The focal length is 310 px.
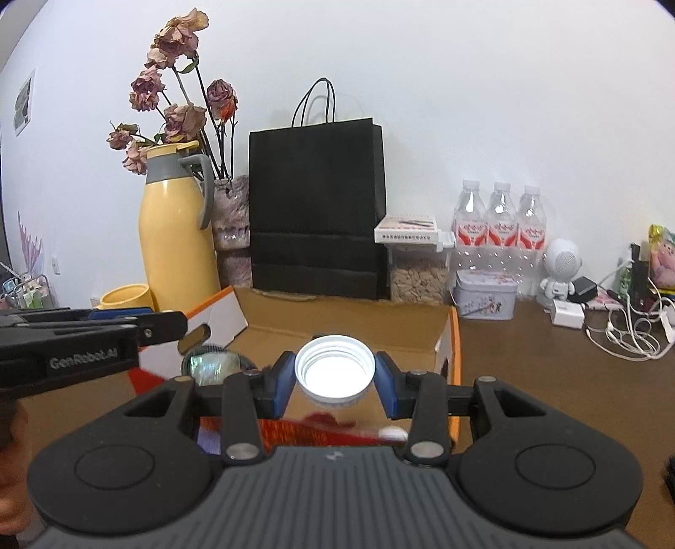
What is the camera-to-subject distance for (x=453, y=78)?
19.33 inches

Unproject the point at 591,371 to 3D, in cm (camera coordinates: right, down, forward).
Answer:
(35.2, 12.4, 31.5)

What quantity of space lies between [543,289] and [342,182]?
448 millimetres

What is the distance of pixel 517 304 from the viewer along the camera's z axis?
540 mm

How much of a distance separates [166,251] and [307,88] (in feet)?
1.439

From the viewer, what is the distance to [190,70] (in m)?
0.372

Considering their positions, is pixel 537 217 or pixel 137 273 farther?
pixel 137 273

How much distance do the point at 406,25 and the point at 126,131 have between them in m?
0.656

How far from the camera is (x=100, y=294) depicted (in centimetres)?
103.7

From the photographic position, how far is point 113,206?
85.9cm

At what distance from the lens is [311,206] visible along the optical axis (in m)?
0.551

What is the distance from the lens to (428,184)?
0.582 m

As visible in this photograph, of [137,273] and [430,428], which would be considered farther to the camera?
[137,273]

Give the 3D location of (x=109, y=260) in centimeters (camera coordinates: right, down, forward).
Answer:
(-84.1, -7.9, 94.7)

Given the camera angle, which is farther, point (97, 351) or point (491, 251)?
point (491, 251)

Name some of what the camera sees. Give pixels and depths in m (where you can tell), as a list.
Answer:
- larger white cap (334, 372): 0.138 m
- box (350, 327)
- tin (485, 296): 0.483 m

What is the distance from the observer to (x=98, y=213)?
89.6 centimetres

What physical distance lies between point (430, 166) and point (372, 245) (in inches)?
8.18
